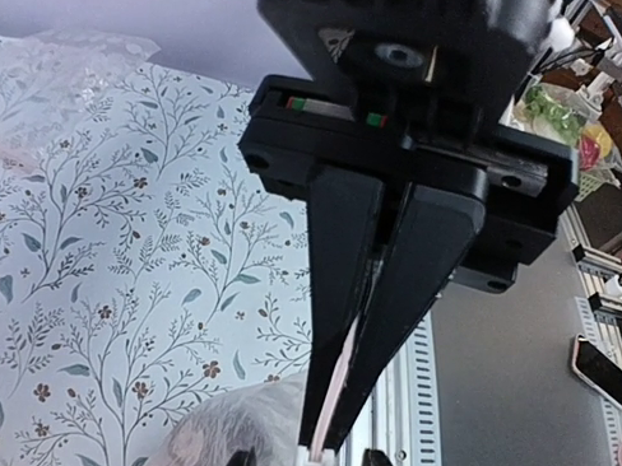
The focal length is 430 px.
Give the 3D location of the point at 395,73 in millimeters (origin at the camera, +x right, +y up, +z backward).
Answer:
(14, 26, -67)

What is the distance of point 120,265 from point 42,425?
189 millimetres

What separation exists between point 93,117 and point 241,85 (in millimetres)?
293

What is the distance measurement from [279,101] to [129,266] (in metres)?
0.376

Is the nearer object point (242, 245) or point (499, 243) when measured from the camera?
point (499, 243)

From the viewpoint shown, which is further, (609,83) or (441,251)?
(609,83)

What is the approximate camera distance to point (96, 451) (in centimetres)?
32.0

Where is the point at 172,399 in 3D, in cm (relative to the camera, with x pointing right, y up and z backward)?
(-13.0, -15.6, -37.4)

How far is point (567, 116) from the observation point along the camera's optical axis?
2.369 feet

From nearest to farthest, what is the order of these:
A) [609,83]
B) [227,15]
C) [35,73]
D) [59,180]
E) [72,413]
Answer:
[72,413] → [59,180] → [35,73] → [227,15] → [609,83]

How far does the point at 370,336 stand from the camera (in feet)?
0.346

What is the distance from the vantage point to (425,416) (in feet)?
1.465

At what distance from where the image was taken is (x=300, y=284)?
1.641ft

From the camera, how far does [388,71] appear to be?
0.221 feet

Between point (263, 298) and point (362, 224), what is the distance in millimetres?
380

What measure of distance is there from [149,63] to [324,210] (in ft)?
2.229

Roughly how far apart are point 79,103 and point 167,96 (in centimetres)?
13.7

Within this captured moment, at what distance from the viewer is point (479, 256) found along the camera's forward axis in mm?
146

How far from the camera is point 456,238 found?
0.334 feet

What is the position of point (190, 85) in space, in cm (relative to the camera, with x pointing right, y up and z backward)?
(-19.4, 23.8, -65.7)

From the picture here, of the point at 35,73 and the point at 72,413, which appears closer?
the point at 72,413

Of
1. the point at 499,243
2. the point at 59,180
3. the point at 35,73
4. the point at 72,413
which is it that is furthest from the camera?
the point at 35,73

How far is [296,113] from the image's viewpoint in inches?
4.65
